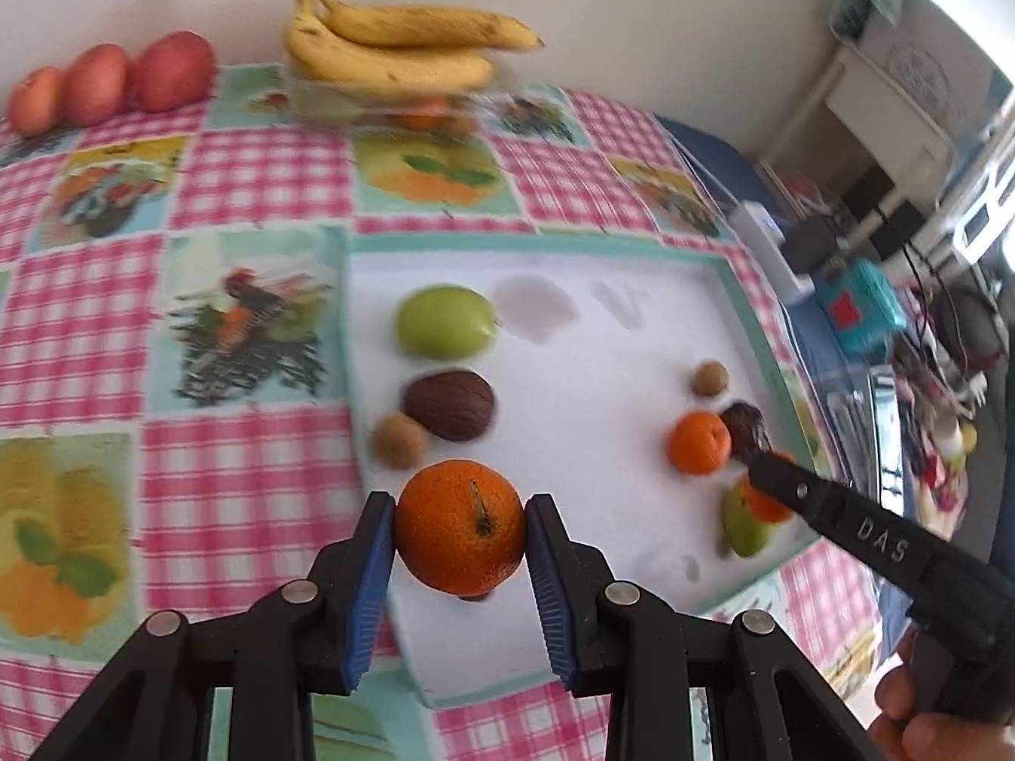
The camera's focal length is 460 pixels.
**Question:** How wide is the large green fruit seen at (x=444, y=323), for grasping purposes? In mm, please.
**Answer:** About 49 mm

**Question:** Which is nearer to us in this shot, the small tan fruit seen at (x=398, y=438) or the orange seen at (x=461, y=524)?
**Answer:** The orange

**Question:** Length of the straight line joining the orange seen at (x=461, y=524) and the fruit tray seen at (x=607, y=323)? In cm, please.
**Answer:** About 22 cm

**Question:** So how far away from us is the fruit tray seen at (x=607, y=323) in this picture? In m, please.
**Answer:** About 0.29 m

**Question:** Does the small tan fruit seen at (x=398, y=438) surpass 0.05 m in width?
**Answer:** No

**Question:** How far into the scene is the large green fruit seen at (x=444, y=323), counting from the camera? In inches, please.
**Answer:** About 9 in

